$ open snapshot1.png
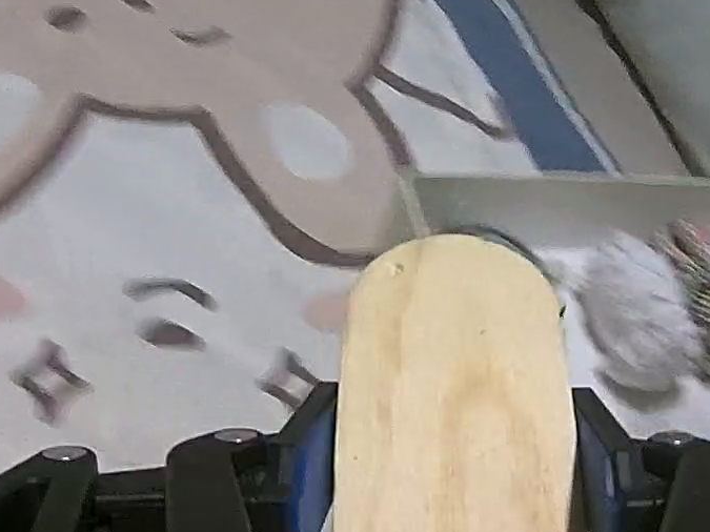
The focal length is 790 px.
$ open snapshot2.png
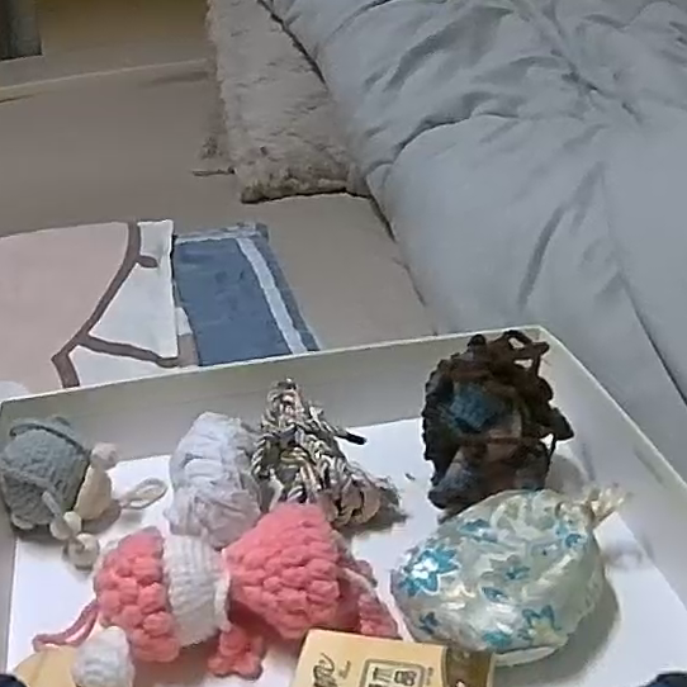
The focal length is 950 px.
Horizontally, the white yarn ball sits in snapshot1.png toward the right.
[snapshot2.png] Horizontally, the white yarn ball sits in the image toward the left.
